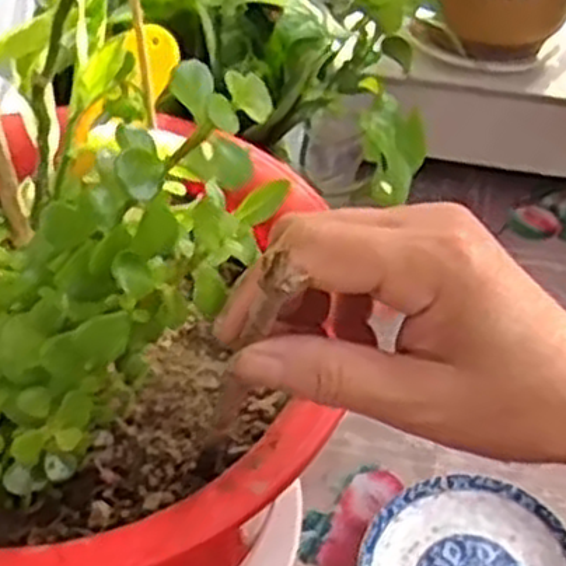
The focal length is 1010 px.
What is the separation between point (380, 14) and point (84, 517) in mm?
408

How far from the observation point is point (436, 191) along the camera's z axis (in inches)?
39.66

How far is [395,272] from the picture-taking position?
0.947 ft

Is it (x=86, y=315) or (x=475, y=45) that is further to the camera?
(x=475, y=45)

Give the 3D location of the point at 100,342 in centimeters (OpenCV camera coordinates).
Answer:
(-5.8, 1.9, 32.3)

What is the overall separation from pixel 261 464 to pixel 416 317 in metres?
0.12

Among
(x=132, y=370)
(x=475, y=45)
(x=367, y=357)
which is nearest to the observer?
(x=367, y=357)

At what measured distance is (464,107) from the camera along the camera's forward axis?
3.033 feet

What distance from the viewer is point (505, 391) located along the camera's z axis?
0.960ft

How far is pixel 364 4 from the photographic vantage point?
0.68m

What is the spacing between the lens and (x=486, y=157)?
95.9cm

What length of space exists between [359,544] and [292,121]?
31.6 cm

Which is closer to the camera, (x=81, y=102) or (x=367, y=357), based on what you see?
(x=367, y=357)

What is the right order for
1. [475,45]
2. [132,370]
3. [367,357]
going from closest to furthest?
1. [367,357]
2. [132,370]
3. [475,45]

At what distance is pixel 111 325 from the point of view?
1.056 feet

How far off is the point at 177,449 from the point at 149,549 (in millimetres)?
61

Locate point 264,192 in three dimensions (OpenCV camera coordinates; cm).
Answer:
(-0.8, -4.2, 46.5)

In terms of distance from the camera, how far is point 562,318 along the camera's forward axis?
0.31 m

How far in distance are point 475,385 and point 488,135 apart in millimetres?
684

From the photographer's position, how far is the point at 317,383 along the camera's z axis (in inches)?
11.77

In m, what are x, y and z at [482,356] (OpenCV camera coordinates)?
(0.058, 0.021, 0.291)

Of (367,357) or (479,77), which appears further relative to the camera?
(479,77)
